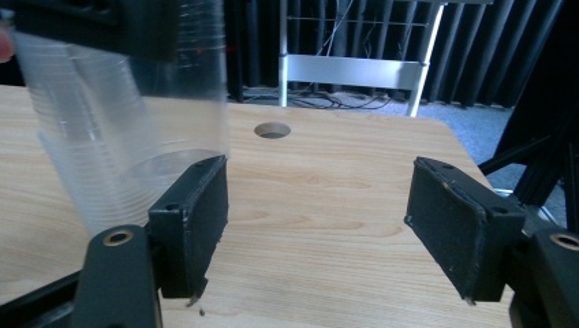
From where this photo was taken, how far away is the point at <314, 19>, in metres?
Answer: about 1.91 m
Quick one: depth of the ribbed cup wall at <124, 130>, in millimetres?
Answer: about 194 mm
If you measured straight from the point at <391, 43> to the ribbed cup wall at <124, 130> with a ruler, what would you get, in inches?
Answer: about 79 in
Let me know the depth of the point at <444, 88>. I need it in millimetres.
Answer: about 2008 mm
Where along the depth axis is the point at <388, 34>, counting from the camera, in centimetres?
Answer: about 187 cm
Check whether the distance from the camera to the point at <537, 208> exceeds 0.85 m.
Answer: yes
